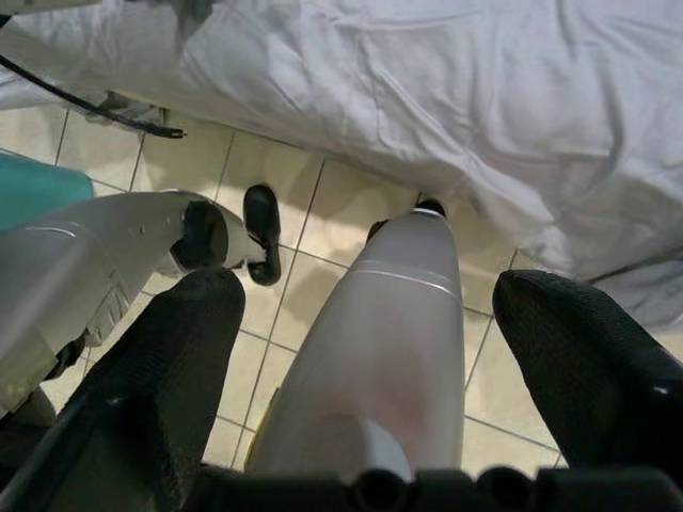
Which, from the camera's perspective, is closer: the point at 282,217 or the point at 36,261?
the point at 36,261

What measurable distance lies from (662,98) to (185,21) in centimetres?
35.2

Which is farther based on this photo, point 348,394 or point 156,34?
point 156,34

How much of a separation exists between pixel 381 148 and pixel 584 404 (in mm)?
320

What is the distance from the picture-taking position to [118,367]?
63 millimetres

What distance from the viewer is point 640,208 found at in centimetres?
33.4

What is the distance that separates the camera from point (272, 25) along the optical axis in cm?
32.7

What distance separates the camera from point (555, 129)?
311 mm

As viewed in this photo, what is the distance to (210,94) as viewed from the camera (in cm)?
38.4

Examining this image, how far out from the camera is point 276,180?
765 mm

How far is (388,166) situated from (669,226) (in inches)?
9.53

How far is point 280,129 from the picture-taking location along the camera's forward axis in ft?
1.425

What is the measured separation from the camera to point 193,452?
74 mm

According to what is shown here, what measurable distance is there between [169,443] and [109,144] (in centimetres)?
92.1

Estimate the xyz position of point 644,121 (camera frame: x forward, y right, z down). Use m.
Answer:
(0.288, 0.205, -0.091)

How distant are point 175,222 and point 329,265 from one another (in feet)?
1.232

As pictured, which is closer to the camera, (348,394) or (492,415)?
(348,394)

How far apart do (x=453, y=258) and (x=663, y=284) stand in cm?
20.8

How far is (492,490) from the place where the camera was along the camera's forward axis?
0.052 m

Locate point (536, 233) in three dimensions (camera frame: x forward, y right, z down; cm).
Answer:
(42.1, 19.2, -2.2)

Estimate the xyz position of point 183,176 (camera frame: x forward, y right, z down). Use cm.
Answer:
(80.4, -30.0, -14.8)

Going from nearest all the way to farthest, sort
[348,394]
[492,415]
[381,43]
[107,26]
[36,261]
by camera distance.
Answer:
[348,394]
[36,261]
[381,43]
[107,26]
[492,415]

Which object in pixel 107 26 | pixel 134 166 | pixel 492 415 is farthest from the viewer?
pixel 134 166
